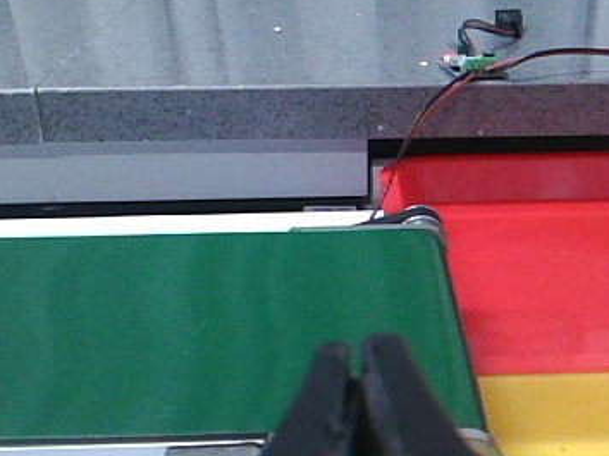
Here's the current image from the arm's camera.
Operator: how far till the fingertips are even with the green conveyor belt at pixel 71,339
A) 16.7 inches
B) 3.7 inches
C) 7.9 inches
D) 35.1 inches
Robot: C) 7.9 inches
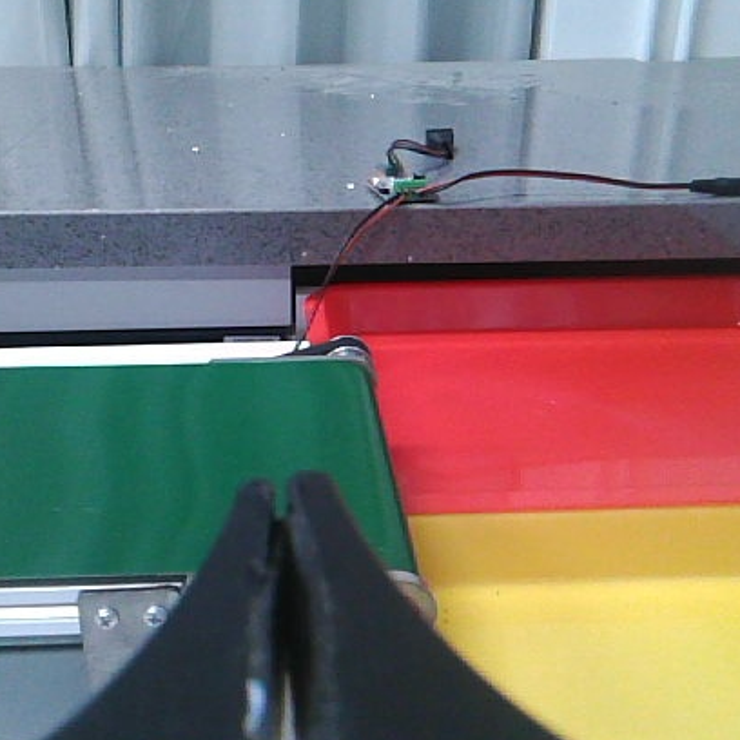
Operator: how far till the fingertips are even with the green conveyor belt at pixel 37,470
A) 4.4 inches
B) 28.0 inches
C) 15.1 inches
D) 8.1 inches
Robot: D) 8.1 inches
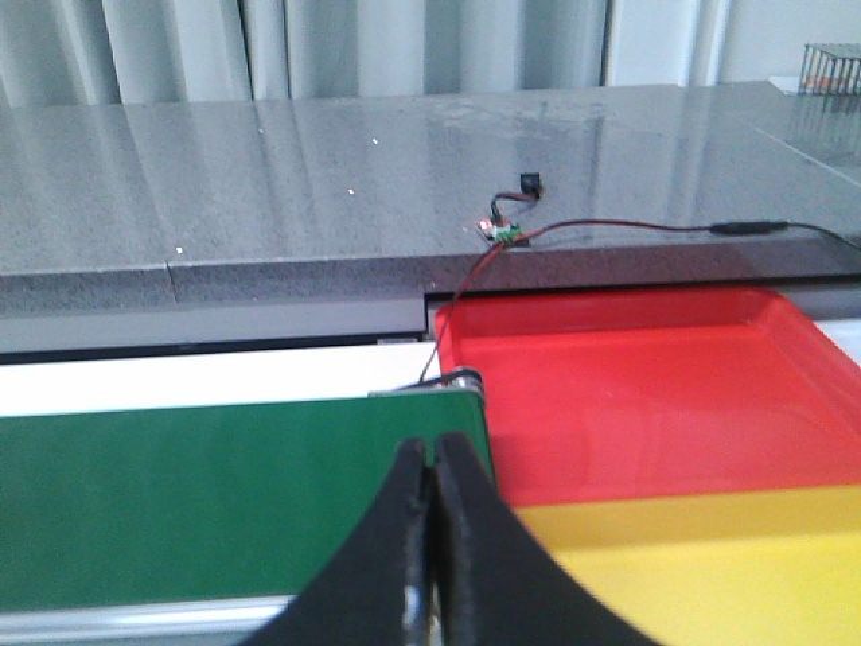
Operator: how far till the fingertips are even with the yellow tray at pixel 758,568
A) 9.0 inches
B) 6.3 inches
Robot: A) 9.0 inches
